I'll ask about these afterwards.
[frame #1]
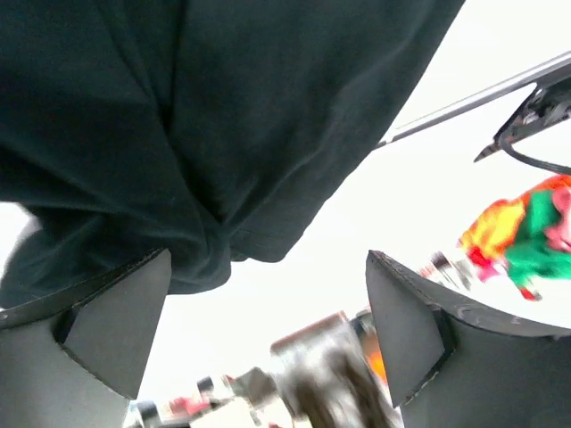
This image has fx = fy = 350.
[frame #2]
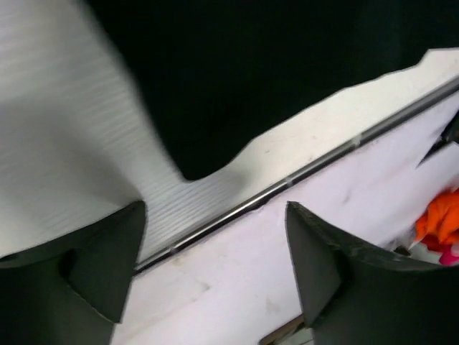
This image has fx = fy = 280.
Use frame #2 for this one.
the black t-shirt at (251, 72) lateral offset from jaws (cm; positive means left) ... -1.7
